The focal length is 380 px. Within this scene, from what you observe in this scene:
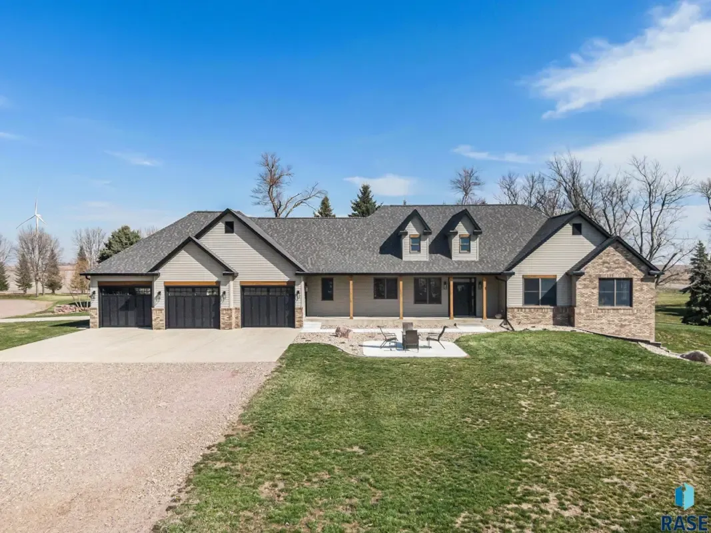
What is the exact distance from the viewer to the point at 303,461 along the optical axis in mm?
6738

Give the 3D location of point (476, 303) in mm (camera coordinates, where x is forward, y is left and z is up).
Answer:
(23047, -7413, -2261)

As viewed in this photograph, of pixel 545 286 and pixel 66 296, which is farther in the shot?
pixel 66 296

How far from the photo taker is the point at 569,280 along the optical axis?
2111 centimetres

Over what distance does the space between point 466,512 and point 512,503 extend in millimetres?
767

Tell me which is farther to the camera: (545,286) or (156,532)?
(545,286)

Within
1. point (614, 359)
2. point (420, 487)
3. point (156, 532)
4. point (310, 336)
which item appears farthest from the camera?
point (310, 336)

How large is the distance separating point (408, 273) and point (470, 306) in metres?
4.65

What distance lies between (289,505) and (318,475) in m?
0.91

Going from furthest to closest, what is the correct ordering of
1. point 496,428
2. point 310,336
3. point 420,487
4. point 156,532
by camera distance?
1. point 310,336
2. point 496,428
3. point 420,487
4. point 156,532

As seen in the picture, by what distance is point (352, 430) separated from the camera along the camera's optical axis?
808 centimetres

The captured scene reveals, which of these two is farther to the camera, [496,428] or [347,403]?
[347,403]

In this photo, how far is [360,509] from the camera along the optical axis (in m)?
5.40

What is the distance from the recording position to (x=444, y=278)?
23.1 m

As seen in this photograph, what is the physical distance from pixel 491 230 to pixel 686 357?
39.6ft

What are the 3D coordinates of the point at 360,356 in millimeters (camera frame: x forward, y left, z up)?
(14750, -209, -3532)

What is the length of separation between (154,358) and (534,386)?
44.2ft

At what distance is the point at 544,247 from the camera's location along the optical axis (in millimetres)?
21141

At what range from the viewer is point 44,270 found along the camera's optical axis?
6147 centimetres

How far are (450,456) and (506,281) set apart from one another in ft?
52.9

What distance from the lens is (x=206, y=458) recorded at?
22.5 feet

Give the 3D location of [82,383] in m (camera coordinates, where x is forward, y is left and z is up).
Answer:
(11.45, 8.27, -3.55)

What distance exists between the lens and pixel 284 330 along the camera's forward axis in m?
20.3
